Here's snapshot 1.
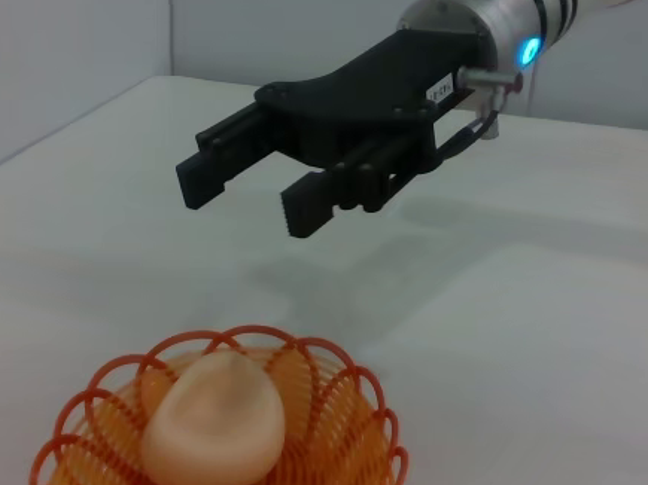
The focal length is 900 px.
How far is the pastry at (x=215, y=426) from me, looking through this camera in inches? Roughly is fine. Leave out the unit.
15
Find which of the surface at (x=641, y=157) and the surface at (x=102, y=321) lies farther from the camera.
surface at (x=641, y=157)
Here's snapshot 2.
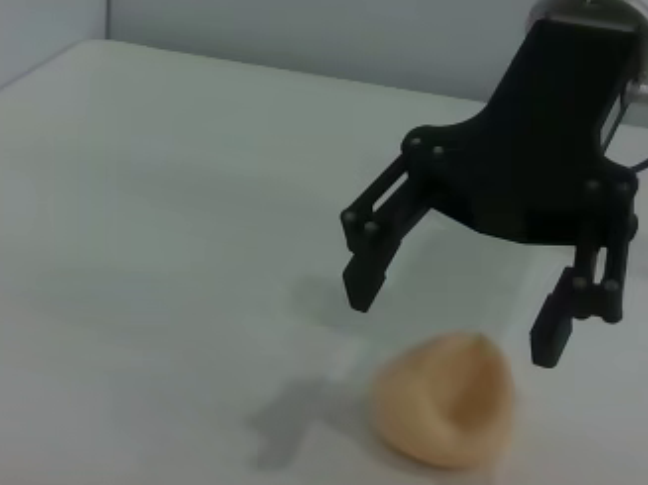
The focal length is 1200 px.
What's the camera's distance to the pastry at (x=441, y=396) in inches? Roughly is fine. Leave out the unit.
19
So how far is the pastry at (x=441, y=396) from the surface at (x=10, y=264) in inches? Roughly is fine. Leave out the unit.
9
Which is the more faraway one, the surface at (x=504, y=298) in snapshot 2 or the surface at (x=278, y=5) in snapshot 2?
surface at (x=278, y=5) in snapshot 2
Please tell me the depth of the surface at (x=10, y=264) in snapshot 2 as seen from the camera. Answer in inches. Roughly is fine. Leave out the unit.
24
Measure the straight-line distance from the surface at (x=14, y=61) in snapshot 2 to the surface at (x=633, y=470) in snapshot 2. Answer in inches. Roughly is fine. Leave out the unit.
20
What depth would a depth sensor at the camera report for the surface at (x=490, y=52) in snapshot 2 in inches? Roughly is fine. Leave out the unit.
36
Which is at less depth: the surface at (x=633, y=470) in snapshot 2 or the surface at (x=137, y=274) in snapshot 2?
surface at (x=633, y=470) in snapshot 2
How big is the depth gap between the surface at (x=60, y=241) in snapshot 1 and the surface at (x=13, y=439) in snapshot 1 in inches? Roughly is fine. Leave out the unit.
7
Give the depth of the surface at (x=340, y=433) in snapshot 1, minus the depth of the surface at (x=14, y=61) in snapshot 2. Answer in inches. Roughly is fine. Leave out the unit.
-15
